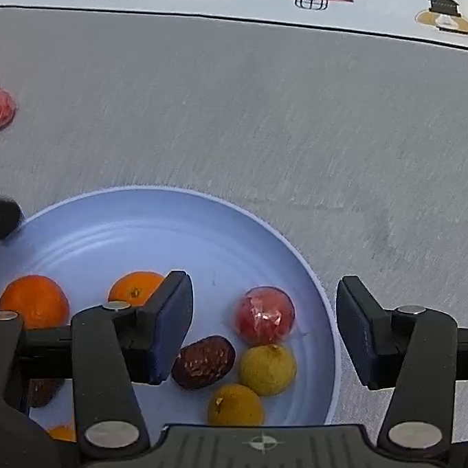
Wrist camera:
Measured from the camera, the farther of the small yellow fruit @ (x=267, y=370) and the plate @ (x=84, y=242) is the plate.
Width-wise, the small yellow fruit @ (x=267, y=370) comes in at 1.1 inches.
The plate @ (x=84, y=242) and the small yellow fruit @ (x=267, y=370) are 5.2 inches apart.
